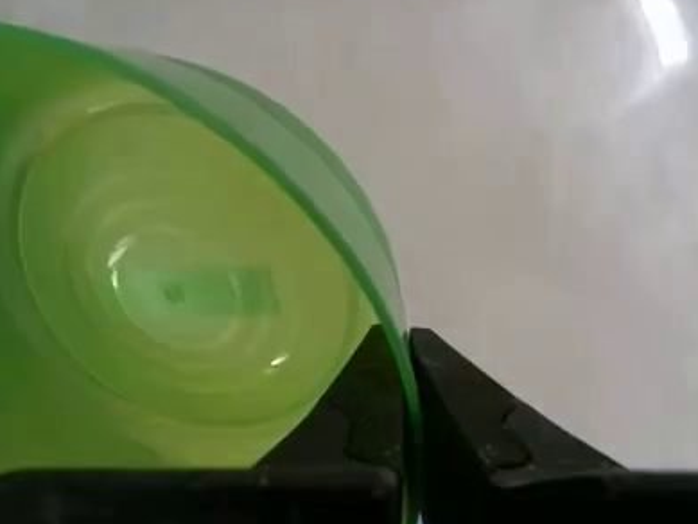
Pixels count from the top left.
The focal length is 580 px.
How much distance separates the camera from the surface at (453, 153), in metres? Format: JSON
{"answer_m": 0.242}
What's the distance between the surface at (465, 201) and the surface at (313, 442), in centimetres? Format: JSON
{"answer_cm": 19.4}
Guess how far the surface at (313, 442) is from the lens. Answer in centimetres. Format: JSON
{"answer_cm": 6.4}
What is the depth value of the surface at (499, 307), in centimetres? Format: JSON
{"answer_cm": 25.0}
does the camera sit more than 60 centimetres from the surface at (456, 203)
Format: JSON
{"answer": false}
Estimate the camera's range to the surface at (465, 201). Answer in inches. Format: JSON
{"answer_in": 9.6}
